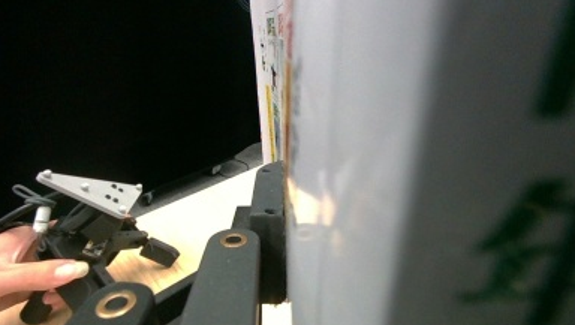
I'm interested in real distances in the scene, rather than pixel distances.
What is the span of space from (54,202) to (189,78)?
1.181 meters

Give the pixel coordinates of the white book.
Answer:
[431, 174]

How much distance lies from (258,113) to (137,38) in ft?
2.292

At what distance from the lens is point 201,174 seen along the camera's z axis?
168.5 centimetres

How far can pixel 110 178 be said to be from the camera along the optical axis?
1.340 metres

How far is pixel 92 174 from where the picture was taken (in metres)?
1.281

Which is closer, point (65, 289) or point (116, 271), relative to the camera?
point (65, 289)

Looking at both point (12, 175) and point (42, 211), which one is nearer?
point (42, 211)

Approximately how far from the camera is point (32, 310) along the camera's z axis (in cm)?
30.5

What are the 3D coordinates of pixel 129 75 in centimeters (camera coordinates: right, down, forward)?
(-59.9, -32.9, 122.7)

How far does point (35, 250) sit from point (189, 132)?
126.5cm

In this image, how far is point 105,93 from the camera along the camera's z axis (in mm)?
1197

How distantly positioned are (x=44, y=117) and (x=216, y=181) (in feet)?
2.733

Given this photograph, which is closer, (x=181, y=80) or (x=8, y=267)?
(x=8, y=267)

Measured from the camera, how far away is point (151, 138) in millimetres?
1398

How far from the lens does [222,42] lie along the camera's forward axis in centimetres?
142.9

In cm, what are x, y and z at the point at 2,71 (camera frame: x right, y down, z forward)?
(-86.1, -27.6, 97.2)

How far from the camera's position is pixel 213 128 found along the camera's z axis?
5.217 feet
